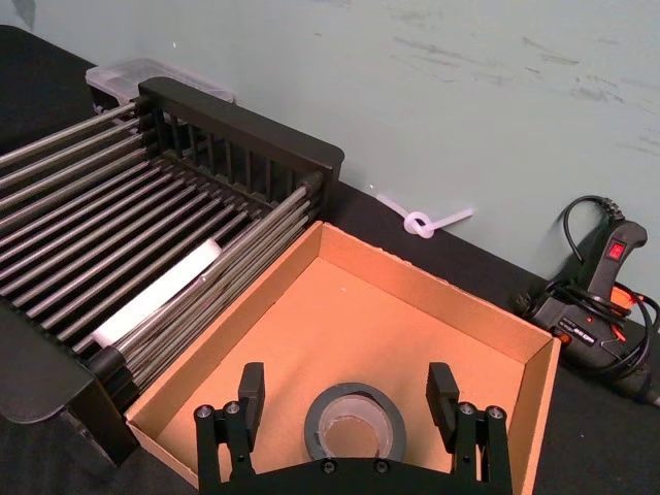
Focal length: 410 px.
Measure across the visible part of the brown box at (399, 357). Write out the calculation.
Physical size ≈ 23.5 cm
Endpoints: (185, 351), (555, 362)
Size in the image = sqrt((555 - 185)^2 + (362 - 351)^2) = 370 px
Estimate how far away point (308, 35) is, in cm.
37.3
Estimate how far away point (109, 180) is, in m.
0.39
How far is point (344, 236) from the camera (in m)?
0.33
